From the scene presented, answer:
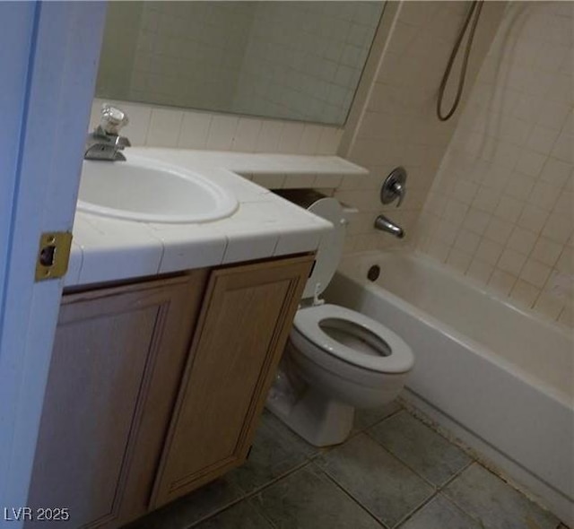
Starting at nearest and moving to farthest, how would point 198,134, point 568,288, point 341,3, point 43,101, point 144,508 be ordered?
point 43,101 → point 144,508 → point 198,134 → point 341,3 → point 568,288

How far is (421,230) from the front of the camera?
2.68m

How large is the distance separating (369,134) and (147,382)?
1390 mm

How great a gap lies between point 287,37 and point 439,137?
0.96 meters

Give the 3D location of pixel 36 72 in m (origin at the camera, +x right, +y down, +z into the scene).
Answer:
(-0.22, -0.17, 0.45)

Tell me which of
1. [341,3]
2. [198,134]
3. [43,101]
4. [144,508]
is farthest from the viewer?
[341,3]

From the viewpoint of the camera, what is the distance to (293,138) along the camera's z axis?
1.83m

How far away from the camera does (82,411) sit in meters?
0.95

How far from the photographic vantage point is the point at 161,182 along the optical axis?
132 centimetres

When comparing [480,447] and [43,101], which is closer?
[43,101]

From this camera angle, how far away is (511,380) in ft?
6.10

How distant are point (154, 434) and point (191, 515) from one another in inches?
16.0

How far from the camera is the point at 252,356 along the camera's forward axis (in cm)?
124

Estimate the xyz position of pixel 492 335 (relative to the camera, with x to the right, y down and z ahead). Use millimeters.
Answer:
(957, 331, 2414)

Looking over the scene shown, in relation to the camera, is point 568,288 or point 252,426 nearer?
point 252,426

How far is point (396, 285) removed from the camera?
2609 millimetres

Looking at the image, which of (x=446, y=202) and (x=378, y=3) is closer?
(x=378, y=3)

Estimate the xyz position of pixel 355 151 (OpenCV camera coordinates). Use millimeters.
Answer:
(268, -439, 2027)

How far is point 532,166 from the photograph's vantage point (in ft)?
7.49

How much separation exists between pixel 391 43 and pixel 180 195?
106 cm

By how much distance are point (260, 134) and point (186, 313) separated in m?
0.89

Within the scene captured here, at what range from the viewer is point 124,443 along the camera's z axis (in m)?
1.07

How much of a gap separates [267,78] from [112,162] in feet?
2.46
